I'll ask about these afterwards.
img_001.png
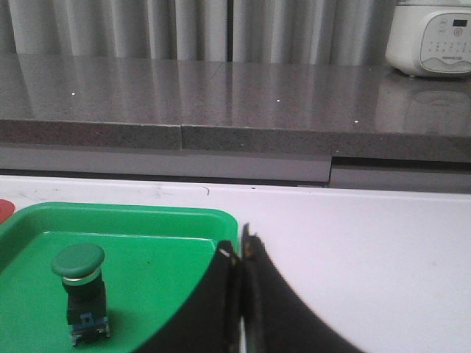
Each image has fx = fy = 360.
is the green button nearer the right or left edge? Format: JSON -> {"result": "left"}
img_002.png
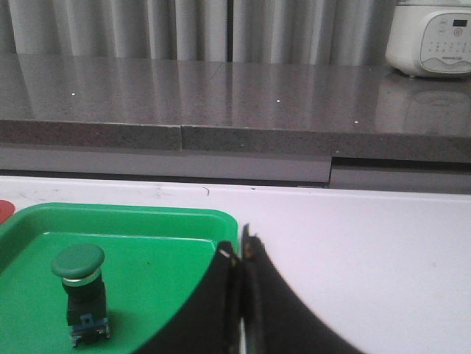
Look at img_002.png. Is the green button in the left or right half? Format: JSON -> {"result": "left"}
